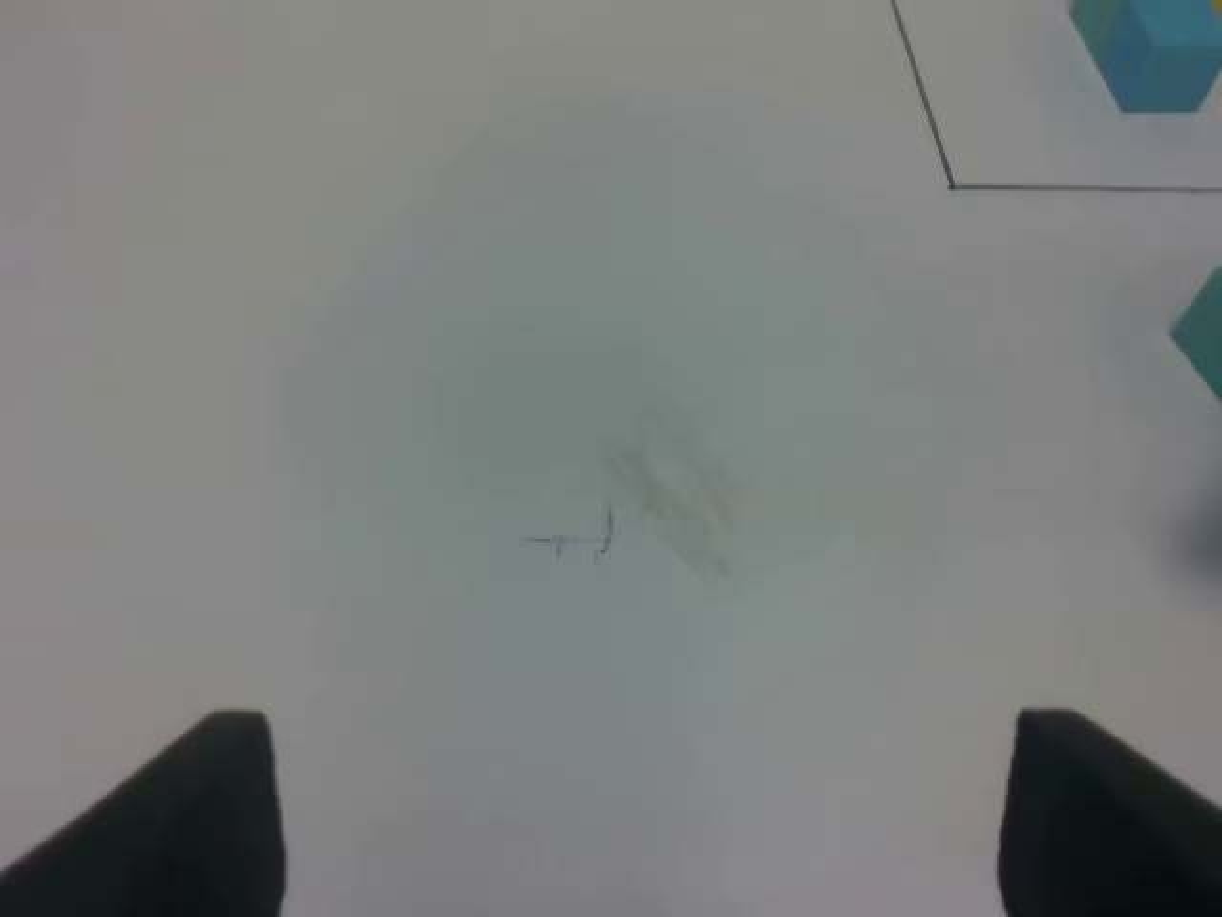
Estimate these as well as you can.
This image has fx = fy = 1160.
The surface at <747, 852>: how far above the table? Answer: About 0 millimetres.
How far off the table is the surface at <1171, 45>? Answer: About 30 millimetres.
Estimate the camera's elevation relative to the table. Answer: About 327 millimetres.
